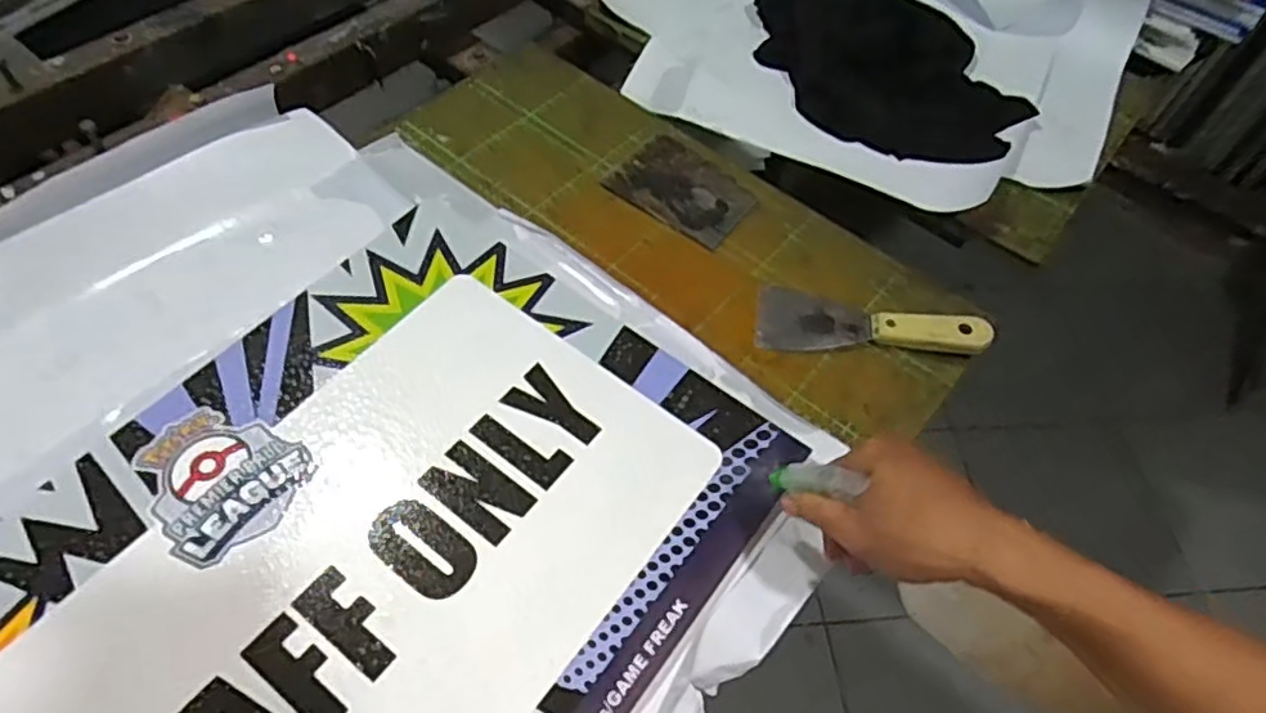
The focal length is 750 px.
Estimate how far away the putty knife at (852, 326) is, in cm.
66.4
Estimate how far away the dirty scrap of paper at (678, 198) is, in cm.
76.1
